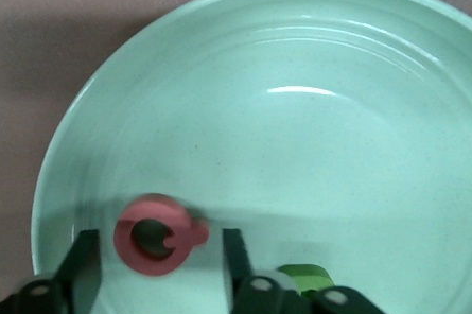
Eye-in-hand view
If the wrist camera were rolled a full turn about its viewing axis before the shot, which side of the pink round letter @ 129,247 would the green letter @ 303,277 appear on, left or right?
right
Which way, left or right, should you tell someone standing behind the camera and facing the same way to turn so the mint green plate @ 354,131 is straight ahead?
right
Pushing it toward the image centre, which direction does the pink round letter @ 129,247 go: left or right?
right
